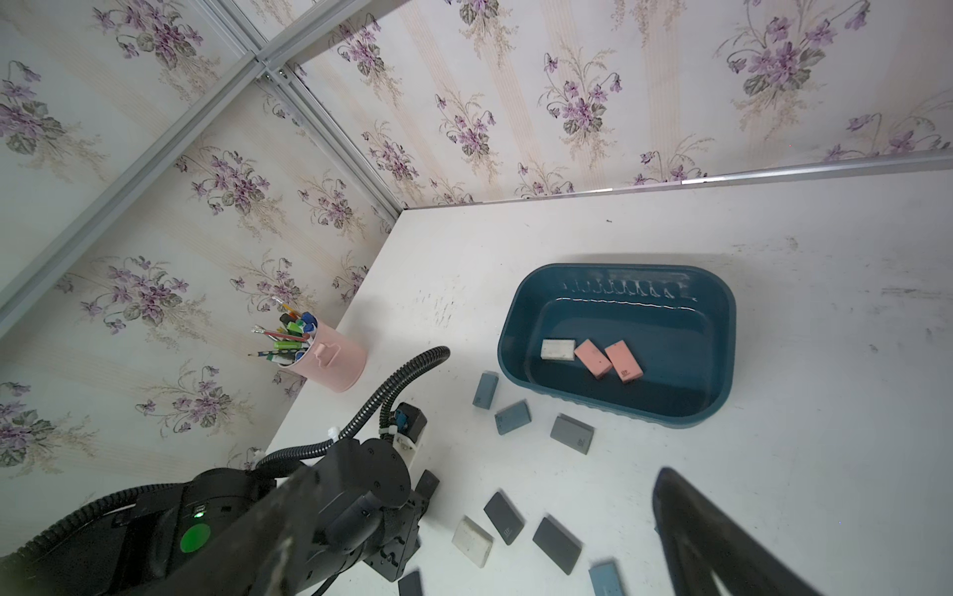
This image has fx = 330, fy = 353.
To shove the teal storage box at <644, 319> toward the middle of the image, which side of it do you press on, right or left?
right
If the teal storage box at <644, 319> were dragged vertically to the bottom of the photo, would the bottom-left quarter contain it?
no
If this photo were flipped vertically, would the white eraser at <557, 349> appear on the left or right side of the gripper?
right
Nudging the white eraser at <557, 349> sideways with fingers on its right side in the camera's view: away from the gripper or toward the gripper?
toward the gripper
